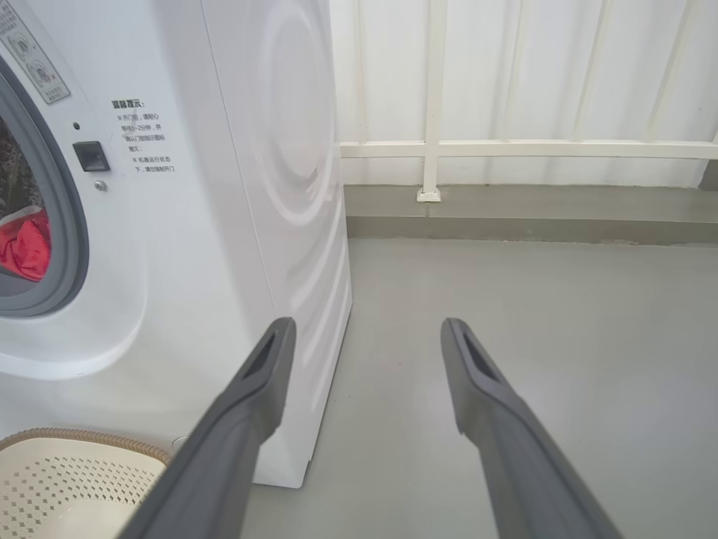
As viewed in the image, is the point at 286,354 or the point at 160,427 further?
the point at 160,427

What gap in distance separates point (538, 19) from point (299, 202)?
100.5 centimetres

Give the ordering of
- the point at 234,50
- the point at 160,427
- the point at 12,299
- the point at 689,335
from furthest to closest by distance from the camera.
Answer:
the point at 689,335, the point at 160,427, the point at 12,299, the point at 234,50

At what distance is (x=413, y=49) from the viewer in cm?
113.6

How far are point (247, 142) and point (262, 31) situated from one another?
0.370ft

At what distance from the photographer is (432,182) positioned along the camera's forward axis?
1.228m

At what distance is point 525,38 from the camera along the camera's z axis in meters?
1.039

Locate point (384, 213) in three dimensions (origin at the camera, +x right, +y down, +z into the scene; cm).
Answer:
(8.2, -17.7, 119.8)

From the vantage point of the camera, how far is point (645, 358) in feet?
2.334

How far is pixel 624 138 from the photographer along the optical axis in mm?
1133

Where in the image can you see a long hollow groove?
(477, 358)

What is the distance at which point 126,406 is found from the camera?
0.440 m

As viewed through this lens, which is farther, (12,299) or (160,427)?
(160,427)

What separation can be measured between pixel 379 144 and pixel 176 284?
3.381 ft

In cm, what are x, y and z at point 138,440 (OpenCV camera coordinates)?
(-30.6, 23.7, 48.3)

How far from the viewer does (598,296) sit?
2.914 feet

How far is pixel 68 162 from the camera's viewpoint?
11.64 inches

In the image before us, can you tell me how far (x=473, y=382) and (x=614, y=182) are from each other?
5.033 feet
